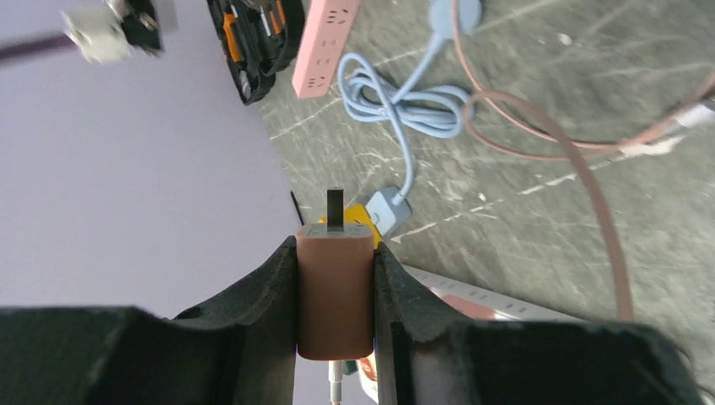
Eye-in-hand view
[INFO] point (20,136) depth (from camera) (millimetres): 556
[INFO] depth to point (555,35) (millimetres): 238
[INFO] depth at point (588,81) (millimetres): 230
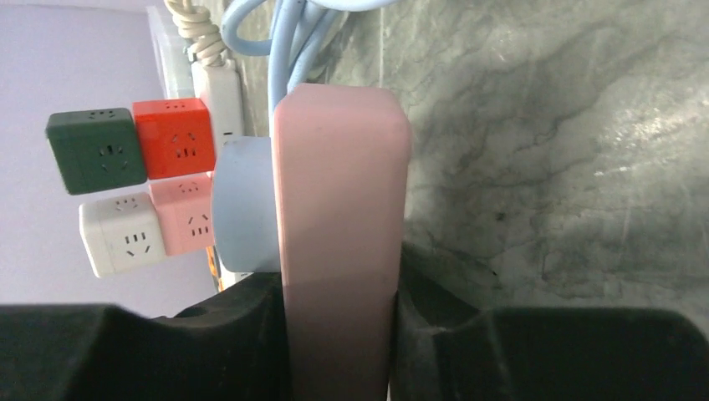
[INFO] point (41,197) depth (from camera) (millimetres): 653
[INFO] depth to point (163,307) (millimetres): 747
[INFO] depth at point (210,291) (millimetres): 792
